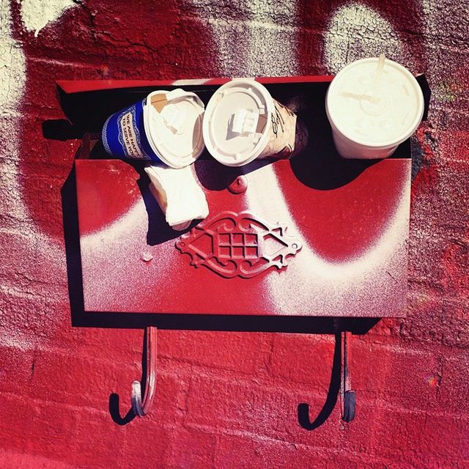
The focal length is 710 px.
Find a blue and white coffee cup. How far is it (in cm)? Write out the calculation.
Location: (157, 129)
Edges: (102, 138), (201, 122)
Size in the image = sqrt((201 - 102)**2 + (138 - 122)**2) = 100 px
Real size ~ 10.5 cm
Depth = focal length * real size / size in the image = 710 * 10.5 / 100 = 74.5 cm
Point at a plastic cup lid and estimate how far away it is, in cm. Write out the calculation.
Location: (374, 102)
Edges: (326, 96), (423, 108)
Size in the image = sqrt((423 - 326)**2 + (108 - 96)**2) = 98 px
Real size ~ 9.7 cm
Depth = focal length * real size / size in the image = 710 * 9.7 / 98 = 70.3 cm
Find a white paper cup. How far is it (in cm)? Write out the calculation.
Location: (250, 124)
Edges: (205, 112), (307, 141)
Size in the image = sqrt((307 - 205)**2 + (141 - 112)**2) = 106 px
Real size ~ 10.9 cm
Depth = focal length * real size / size in the image = 710 * 10.9 / 106 = 73.0 cm
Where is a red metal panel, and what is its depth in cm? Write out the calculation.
Location: (272, 197)
Edges: (81, 247), (407, 223)
Size in the image = sqrt((407 - 81)**2 + (247 - 223)**2) = 327 px
Real size ~ 35.3 cm
Depth = focal length * real size / size in the image = 710 * 35.3 / 327 = 76.6 cm
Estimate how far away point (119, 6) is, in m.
0.891
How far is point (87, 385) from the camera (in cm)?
93.9
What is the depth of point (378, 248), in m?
0.761
